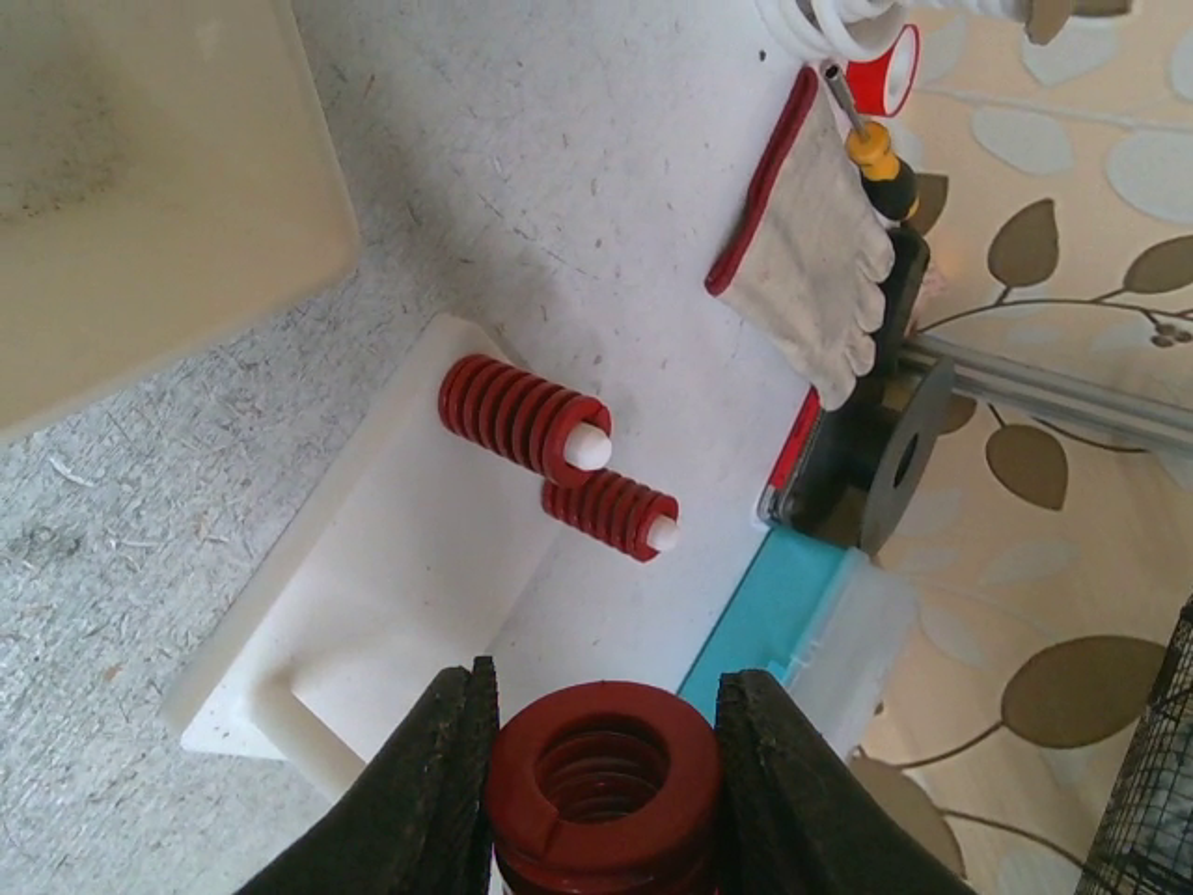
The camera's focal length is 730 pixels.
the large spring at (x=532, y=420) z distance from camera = 8.9in.
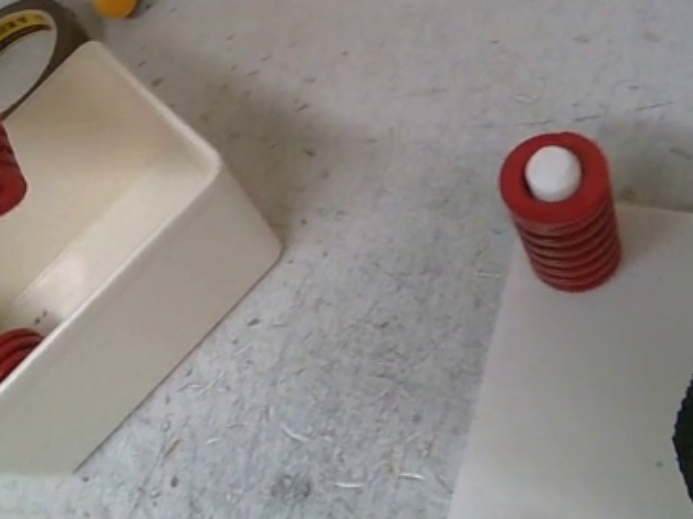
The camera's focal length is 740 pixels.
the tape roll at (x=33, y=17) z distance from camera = 17.5in.
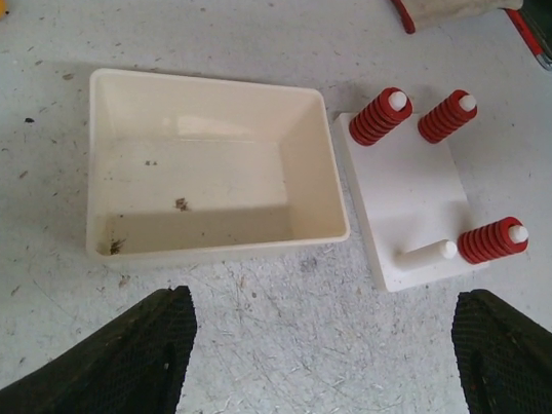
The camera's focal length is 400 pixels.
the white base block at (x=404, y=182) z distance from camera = 14.3in.
